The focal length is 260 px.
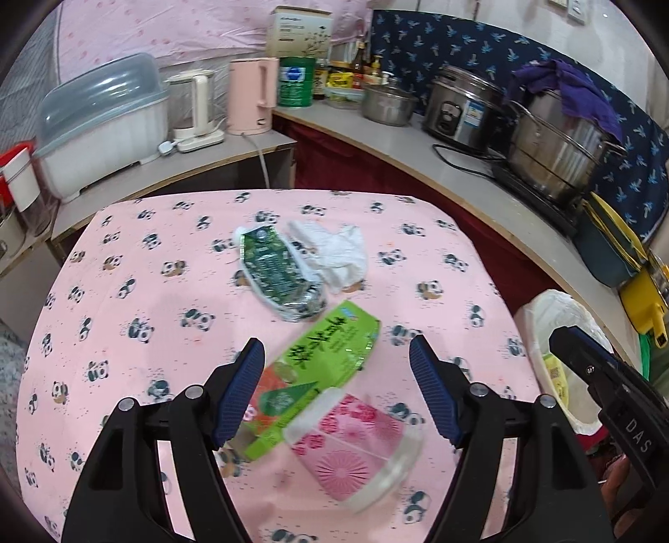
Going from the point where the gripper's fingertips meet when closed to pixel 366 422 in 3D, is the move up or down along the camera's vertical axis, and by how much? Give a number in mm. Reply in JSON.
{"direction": "down", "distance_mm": 76}

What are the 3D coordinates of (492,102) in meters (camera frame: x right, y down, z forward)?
(0.472, -0.508, 0.539)

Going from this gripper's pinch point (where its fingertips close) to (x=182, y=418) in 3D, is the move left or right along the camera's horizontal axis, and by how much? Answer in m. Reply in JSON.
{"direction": "left", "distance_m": 0.045}

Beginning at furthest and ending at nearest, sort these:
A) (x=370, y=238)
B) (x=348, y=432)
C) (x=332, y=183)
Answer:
(x=332, y=183)
(x=370, y=238)
(x=348, y=432)

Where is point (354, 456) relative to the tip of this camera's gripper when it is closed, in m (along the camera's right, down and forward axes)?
(0.013, 0.090, 0.010)

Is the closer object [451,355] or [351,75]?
[451,355]

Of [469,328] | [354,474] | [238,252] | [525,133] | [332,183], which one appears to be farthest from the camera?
[332,183]

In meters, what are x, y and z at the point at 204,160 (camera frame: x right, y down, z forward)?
(-0.319, -0.271, 0.529)

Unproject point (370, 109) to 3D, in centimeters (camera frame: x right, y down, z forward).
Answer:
(11.0, -51.2, 69.5)

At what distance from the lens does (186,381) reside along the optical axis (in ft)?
0.626

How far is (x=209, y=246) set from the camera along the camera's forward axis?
308 millimetres

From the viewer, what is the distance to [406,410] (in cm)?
20.3

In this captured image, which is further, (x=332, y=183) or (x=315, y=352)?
(x=332, y=183)

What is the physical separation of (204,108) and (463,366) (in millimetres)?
744

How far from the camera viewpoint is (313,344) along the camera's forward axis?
216 mm

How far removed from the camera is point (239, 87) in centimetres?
55.3

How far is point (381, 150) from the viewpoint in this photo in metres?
0.529

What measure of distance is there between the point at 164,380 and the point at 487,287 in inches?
15.84

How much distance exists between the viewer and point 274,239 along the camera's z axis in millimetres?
299

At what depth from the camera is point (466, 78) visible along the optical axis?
1.723 feet

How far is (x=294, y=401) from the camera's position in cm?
18.2

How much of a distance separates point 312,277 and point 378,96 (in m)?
0.670

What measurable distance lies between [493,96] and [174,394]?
0.946m

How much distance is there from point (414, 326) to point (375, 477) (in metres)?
0.170

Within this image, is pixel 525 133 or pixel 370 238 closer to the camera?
pixel 370 238

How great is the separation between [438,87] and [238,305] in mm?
817

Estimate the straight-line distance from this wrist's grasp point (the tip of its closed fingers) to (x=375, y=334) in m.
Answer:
0.105
